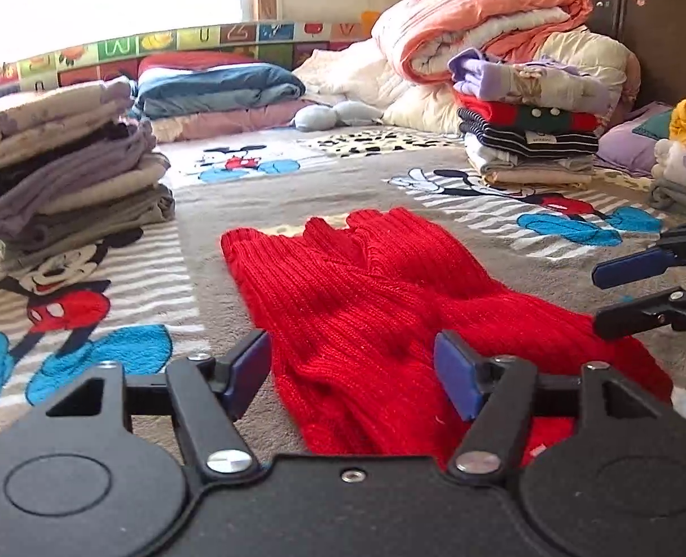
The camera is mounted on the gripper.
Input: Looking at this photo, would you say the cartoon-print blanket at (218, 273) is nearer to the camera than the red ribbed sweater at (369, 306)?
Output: Nope.
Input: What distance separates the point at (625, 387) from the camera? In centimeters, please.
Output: It's roughly 7.5cm from the lens.
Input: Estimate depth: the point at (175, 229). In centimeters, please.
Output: Approximately 47.0cm.
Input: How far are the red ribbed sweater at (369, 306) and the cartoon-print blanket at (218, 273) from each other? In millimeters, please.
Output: Roughly 171mm.
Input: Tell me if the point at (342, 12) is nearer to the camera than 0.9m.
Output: Nope.
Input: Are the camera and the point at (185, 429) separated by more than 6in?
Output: Nope.
